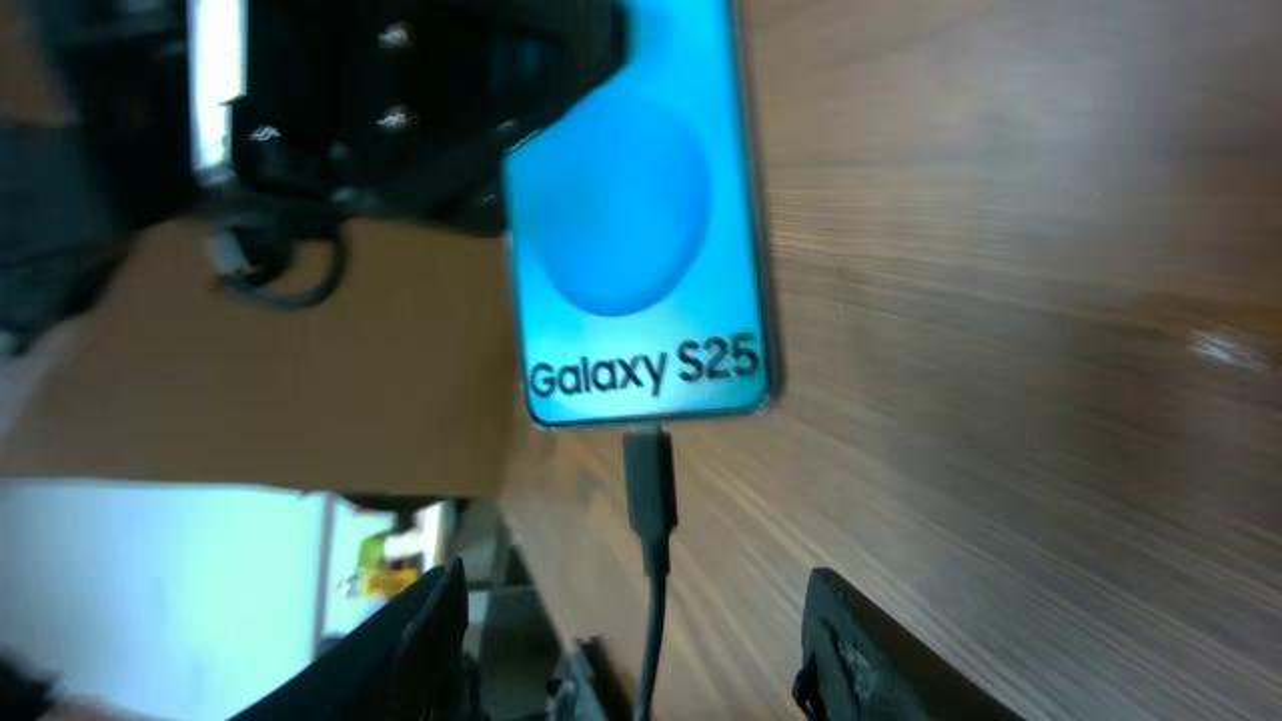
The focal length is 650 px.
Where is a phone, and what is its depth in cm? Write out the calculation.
Pixel: (629, 183)
Opposite edges: (620, 71), (653, 418)
Size in pixels = √((653 - 620)² + (418 - 71)²) = 349 px
Physical size ≈ 7.9 cm
Depth = focal length · physical size / size in pixels = 650 · 7.9 / 349 = 14.7 cm
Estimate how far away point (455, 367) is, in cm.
85.2
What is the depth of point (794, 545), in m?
0.334
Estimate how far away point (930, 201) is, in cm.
27.4
